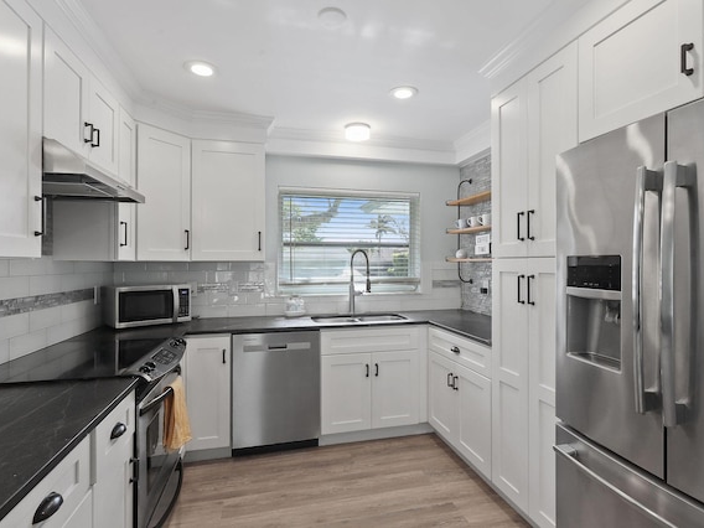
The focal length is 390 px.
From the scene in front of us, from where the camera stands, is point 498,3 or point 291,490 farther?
point 291,490

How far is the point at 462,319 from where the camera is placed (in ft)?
10.6

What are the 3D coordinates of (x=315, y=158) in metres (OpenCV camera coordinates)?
(-0.34, -0.98, 3.60)

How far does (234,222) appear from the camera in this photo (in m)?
3.10

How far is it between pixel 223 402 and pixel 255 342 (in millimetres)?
467

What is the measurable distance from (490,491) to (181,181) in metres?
3.00

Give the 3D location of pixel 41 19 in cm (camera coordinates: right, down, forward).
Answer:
(-126, -99, 160)

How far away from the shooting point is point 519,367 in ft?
6.52

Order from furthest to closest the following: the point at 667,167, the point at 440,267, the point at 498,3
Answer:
the point at 440,267 > the point at 498,3 > the point at 667,167

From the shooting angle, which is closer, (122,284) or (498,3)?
(498,3)

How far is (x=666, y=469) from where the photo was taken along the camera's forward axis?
1115 mm

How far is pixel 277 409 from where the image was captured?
9.41ft

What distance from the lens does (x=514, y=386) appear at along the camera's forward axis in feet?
6.64

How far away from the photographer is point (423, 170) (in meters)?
3.87

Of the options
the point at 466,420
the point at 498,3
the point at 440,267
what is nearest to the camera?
the point at 498,3

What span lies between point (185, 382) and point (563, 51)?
2909 millimetres

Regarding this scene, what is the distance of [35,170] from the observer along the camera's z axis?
5.03ft

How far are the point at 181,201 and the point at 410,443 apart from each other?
257cm

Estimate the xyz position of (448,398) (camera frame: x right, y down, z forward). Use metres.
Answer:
(0.71, 0.99, 2.83)

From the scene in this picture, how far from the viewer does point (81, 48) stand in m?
1.93

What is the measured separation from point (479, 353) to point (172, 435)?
181 cm

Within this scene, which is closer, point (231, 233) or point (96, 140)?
point (96, 140)

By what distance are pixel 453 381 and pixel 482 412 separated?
0.38 metres
